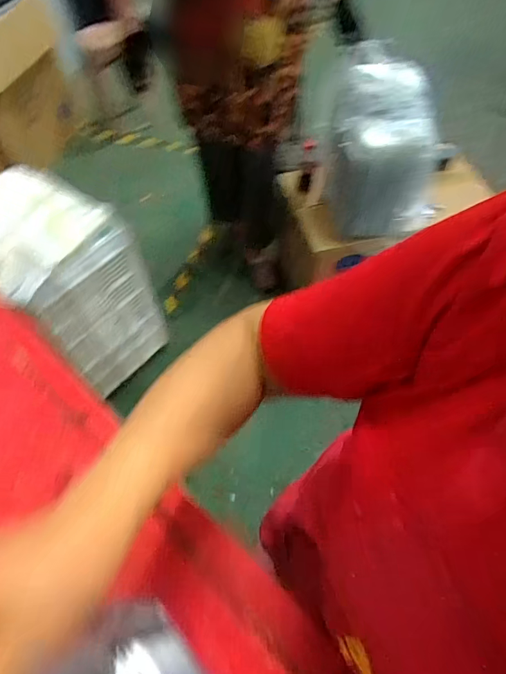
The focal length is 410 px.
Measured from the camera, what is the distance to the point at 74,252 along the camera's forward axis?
1135 millimetres

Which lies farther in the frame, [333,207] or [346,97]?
[333,207]

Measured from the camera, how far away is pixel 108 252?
124.6cm

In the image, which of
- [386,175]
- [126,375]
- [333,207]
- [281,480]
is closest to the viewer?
[386,175]

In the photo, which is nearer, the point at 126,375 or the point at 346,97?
the point at 346,97

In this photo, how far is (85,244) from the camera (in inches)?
45.22

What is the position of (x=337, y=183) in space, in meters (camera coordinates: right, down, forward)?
(0.245, -0.444, 1.182)

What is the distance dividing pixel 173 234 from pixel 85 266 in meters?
1.405

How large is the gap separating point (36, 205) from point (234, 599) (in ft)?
3.640

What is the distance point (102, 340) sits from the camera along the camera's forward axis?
1464 mm

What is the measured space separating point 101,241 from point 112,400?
0.651 meters

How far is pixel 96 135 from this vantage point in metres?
2.249

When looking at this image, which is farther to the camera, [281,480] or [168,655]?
[281,480]

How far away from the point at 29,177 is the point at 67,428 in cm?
99.0

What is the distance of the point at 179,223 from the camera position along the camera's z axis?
250.6 centimetres

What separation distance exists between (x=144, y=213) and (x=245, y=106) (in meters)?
1.293

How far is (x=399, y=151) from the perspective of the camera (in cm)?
106.3

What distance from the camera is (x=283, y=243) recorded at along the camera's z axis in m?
1.820

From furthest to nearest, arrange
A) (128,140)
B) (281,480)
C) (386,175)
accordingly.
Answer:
1. (128,140)
2. (281,480)
3. (386,175)

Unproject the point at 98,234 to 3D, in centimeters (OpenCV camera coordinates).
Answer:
(-43.9, -29.1, 116.5)

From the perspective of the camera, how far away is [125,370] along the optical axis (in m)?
1.616

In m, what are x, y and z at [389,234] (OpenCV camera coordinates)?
(0.429, -0.324, 1.290)

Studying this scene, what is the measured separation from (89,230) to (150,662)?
3.415ft
